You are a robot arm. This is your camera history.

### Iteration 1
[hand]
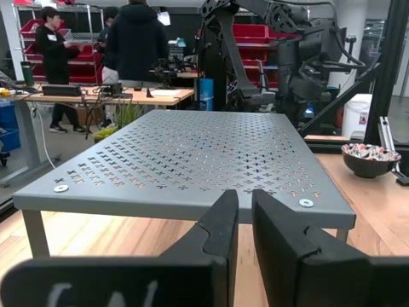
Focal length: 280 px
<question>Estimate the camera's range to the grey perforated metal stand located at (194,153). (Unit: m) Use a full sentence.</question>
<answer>The depth of the grey perforated metal stand located at (194,153) is 0.27 metres.</answer>
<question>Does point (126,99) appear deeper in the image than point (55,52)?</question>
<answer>no</answer>
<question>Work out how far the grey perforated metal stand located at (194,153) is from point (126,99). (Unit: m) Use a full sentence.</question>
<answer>A straight line from the grey perforated metal stand located at (194,153) to point (126,99) would be 1.90 metres long.</answer>
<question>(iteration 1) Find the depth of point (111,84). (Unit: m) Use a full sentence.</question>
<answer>The camera is separated from point (111,84) by 2.28 metres.</answer>

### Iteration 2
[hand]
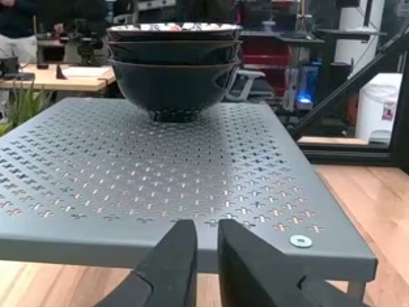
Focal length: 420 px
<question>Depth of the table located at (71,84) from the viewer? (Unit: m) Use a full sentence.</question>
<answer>The camera is separated from the table located at (71,84) by 1.94 metres.</answer>
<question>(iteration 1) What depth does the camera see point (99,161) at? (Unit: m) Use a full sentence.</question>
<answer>In camera coordinates, point (99,161) has a depth of 0.25 metres.</answer>
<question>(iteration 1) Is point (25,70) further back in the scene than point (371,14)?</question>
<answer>no</answer>

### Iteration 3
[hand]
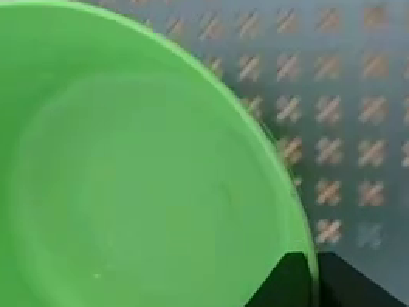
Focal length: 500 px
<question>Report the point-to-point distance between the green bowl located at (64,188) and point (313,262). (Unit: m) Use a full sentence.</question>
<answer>The Euclidean distance from the green bowl located at (64,188) to point (313,262) measures 0.09 metres.</answer>
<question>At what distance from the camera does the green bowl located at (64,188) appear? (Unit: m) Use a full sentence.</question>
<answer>From where the picture was taken, the green bowl located at (64,188) is about 0.16 metres away.</answer>
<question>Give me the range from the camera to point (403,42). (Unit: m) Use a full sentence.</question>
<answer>Point (403,42) appears at a camera distance of 0.12 metres.</answer>

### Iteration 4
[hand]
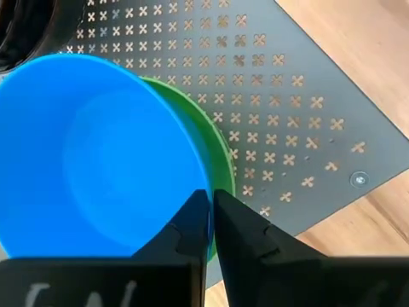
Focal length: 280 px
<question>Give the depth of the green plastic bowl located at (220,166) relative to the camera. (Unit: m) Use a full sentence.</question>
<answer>The distance between the camera and the green plastic bowl located at (220,166) comes out to 0.14 metres.</answer>
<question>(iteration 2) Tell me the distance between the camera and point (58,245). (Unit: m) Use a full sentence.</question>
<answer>The range from the camera to point (58,245) is 0.18 metres.</answer>
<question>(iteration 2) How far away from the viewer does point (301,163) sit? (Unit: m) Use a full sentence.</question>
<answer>From the lens, point (301,163) is about 0.29 metres away.</answer>

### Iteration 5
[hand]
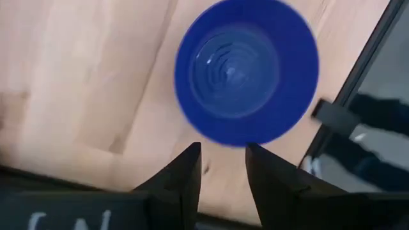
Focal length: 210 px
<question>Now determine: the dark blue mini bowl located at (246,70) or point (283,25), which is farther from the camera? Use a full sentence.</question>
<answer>Between the dark blue mini bowl located at (246,70) and point (283,25), the more distant from the lens is the dark blue mini bowl located at (246,70).</answer>
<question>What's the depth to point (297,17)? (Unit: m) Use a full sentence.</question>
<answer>Relative to the camera, point (297,17) sits at a depth of 0.16 metres.</answer>
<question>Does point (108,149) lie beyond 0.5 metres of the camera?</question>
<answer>no</answer>
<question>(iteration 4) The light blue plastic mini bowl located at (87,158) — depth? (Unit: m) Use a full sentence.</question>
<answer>The photo places the light blue plastic mini bowl located at (87,158) at a depth of 0.16 metres.</answer>
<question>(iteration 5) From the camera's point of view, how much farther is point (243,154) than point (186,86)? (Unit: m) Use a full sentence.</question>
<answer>The extra depth of point (243,154) over point (186,86) is 0.05 metres.</answer>
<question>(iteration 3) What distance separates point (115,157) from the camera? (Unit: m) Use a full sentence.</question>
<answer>The depth of point (115,157) is 0.15 metres.</answer>
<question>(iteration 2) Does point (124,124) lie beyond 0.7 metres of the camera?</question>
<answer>no</answer>
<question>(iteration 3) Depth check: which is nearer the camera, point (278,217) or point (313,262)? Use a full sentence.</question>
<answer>Of point (278,217) and point (313,262), the camera is closer to point (313,262).</answer>
